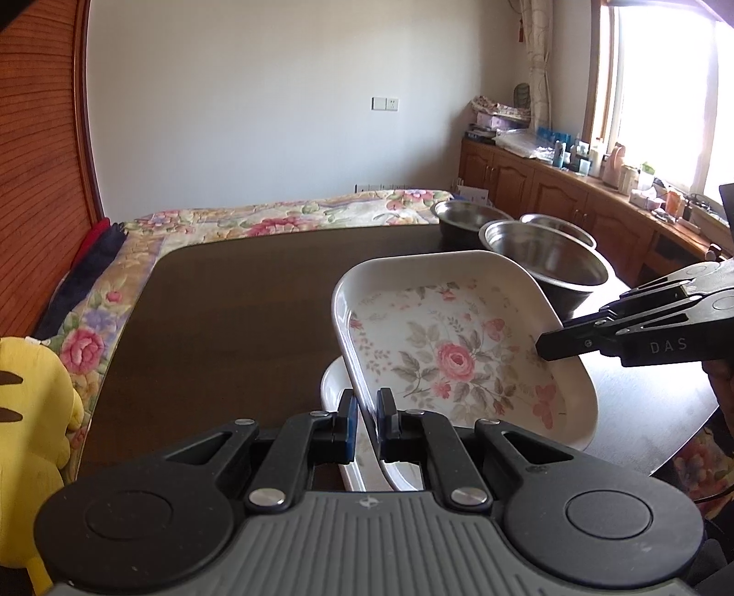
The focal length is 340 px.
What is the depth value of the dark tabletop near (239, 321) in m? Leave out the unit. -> 0.313
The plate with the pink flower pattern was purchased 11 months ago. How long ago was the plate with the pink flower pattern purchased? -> 11 months ago
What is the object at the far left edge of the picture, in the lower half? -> It is a yellow object with brown stripes that resembles a plush toy.
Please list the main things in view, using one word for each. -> Plates, bowls, table, gripper, toy, cabinets, window, curtain, wall
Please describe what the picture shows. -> A gripper is positioned at a dark table in a bright room, where a plate with a floral pattern is held up above another white dish, with metal bowls and wooden cabinets beyond.
